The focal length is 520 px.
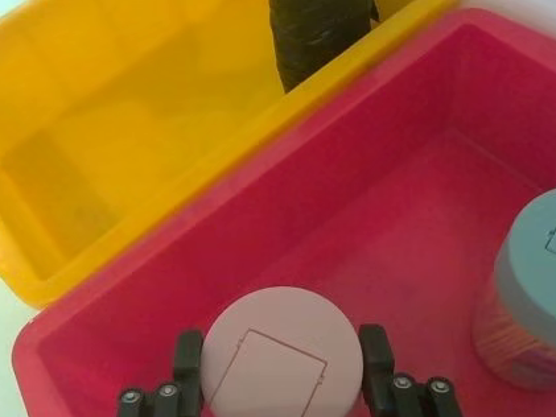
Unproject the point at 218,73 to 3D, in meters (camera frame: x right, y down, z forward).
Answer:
(-0.038, -0.085, 0.334)

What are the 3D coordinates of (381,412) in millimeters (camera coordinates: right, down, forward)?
(29, 58, 144)

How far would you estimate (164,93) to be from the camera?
1.093ft

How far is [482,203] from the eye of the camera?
254 mm

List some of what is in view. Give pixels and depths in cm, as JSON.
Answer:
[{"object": "pink-lidded jar", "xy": [272, 396], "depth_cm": 15.1}, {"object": "garbage bag", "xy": [318, 1], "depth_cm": 22.7}]

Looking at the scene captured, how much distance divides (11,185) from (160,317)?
0.153 metres

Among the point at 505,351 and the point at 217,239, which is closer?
the point at 505,351

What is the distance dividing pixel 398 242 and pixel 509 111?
0.249 feet

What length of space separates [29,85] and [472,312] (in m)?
0.276

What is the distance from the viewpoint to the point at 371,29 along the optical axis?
250mm

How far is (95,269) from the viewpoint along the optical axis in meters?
0.194

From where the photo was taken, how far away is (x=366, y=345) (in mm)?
159

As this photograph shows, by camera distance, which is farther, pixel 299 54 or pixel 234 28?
pixel 234 28

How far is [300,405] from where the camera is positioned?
0.150 m

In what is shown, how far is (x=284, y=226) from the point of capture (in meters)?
0.240

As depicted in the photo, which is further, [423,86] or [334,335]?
[423,86]

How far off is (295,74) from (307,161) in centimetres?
6.5

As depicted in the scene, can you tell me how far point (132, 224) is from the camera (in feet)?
0.661
